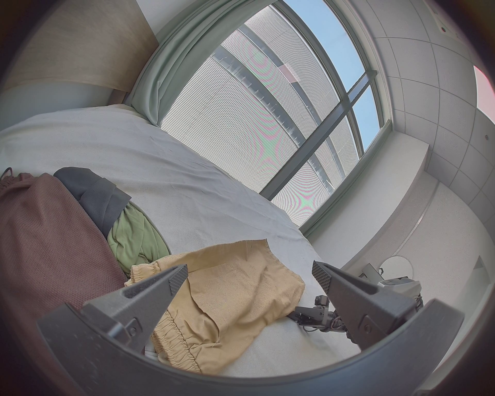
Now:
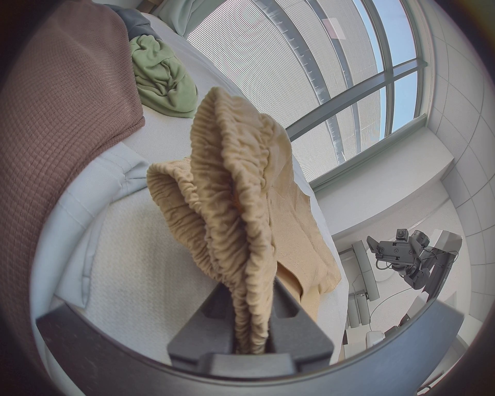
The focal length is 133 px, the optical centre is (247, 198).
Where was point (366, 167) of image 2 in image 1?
[357, 190]
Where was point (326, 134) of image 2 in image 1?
[310, 173]
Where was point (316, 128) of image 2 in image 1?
[300, 170]
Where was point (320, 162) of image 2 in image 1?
[311, 198]
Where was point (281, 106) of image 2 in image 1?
[262, 160]
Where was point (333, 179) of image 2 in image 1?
[328, 210]
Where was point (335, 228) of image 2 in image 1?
[342, 258]
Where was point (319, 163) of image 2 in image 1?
[311, 199]
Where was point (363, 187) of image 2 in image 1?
[359, 210]
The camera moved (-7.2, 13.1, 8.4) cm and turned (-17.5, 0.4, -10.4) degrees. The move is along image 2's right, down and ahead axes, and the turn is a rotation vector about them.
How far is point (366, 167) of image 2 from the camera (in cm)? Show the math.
Same point in image 1: (357, 190)
Lens distortion: too large to triangulate
Depth by eye ≈ 158.7 cm
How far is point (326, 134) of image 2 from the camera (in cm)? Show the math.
Same point in image 1: (310, 173)
Lens distortion: too large to triangulate
Depth by eye ≈ 135.3 cm
